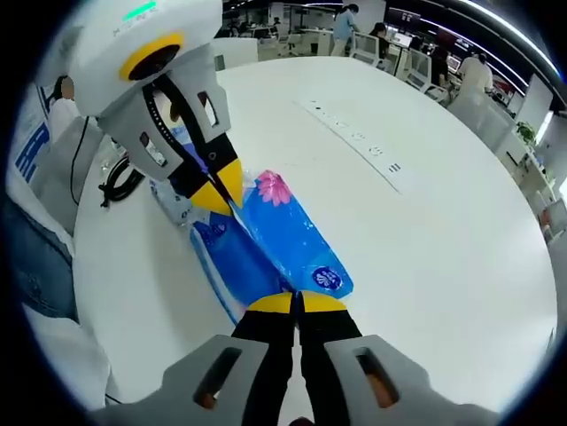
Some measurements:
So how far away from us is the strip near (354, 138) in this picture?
290 millimetres
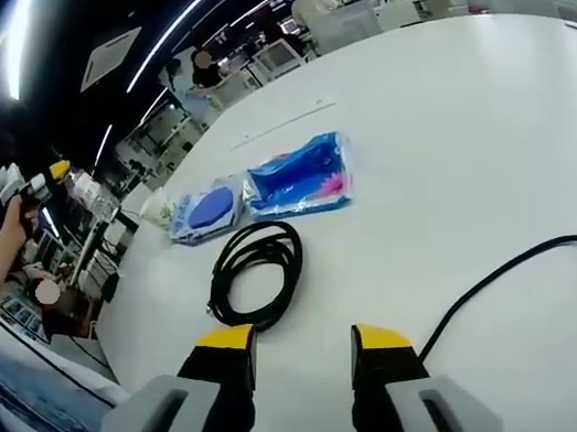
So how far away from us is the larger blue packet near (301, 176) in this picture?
263 millimetres
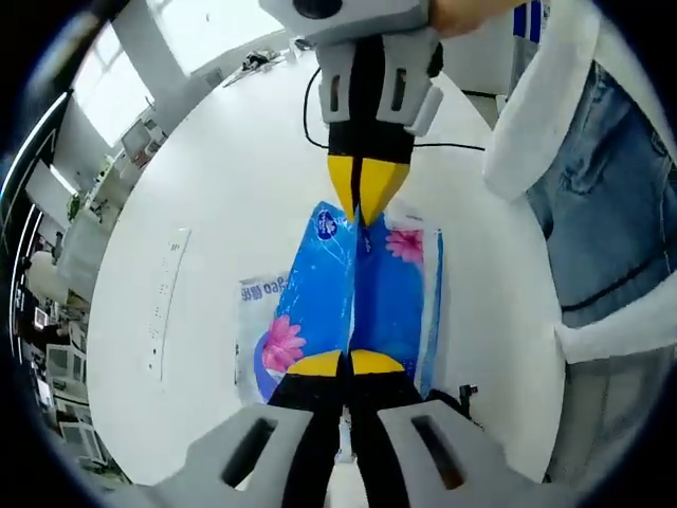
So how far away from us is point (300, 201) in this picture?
305 millimetres
